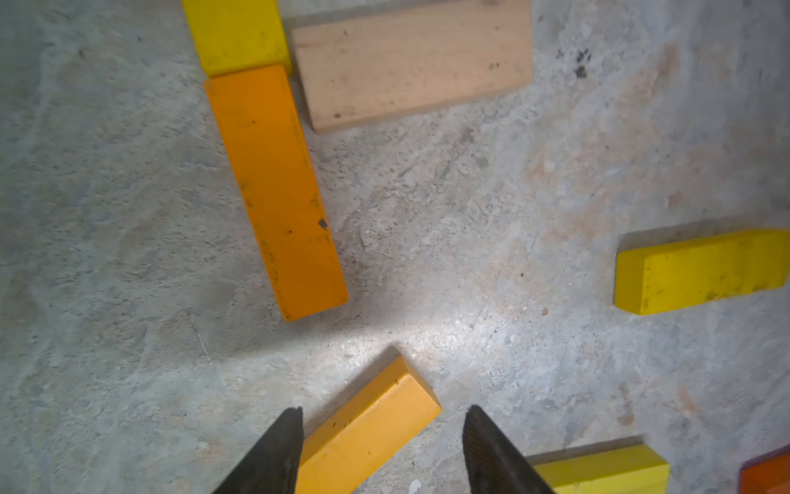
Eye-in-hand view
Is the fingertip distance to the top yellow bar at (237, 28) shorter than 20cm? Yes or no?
Yes
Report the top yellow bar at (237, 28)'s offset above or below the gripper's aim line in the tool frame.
You'd move 11cm up.
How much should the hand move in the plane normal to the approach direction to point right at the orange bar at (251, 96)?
Shift 5cm to the left and 9cm up.
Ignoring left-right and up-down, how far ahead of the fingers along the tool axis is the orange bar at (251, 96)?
Approx. 5cm.
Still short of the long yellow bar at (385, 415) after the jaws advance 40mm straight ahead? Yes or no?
No
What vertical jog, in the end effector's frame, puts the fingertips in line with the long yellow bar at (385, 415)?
You'd move 3cm down.
